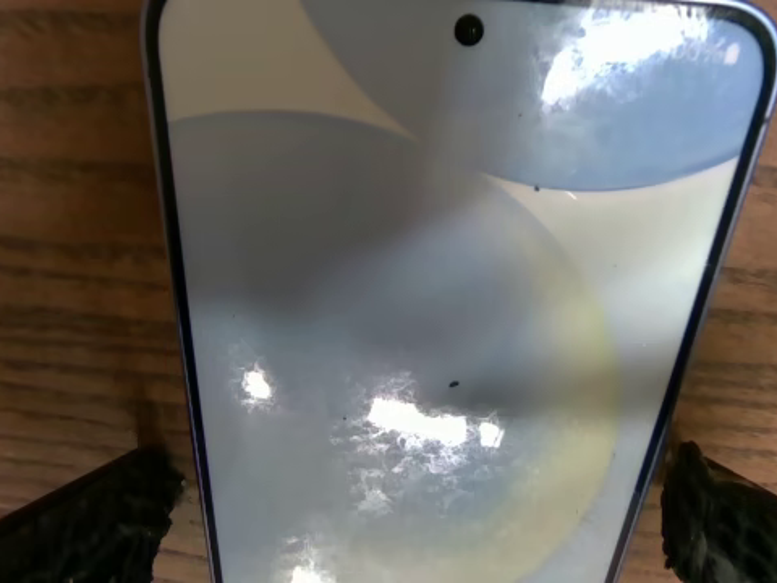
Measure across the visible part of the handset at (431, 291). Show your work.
Physical span: about 7.6 cm
Edge pixels: (175, 291), (709, 291)
Span in pixels = 709 - 175 = 534 px
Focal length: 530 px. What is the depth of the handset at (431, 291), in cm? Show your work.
Depth = focal length * physical span / span in pixels = 530 * 7.6 / 534 = 7.5 cm
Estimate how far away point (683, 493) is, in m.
0.093
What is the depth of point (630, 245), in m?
0.069
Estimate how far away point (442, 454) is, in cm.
8.5
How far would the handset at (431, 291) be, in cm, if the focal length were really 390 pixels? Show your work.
Depth = focal length * physical span / span in pixels = 390 * 7.6 / 534 = 5.6 cm
